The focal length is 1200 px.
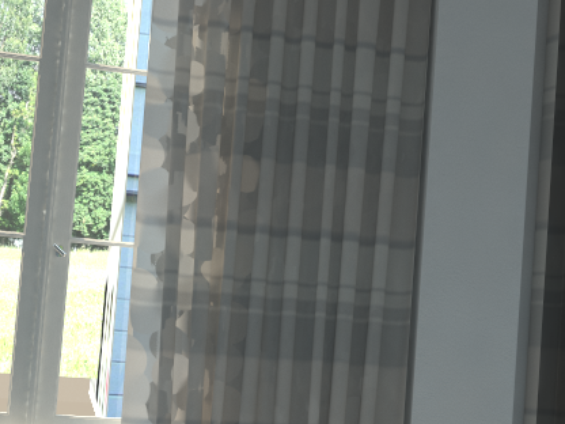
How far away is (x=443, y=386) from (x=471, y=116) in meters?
0.97

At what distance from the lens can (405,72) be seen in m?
4.35

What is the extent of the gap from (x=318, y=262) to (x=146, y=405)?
0.75 m

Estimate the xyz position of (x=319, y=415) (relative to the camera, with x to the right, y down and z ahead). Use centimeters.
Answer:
(13, 70, 413)

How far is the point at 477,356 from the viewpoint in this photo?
4.19 meters

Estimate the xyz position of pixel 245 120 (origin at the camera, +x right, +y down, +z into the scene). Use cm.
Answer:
(-12, -31, 417)

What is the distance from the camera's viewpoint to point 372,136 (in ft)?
14.1

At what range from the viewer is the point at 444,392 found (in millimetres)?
4157

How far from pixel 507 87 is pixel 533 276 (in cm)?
69

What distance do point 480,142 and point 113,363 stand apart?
1496 millimetres

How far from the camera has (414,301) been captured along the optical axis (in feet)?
13.9

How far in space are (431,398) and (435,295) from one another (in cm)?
36

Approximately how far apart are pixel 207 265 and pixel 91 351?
1.67 ft

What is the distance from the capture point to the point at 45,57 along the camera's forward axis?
428cm

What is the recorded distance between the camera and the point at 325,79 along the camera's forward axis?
4.30 metres

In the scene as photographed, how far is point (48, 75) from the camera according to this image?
4.28 metres

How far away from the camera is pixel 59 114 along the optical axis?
14.0 feet

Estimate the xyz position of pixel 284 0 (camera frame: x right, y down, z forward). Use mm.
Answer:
(12, -728, 4250)
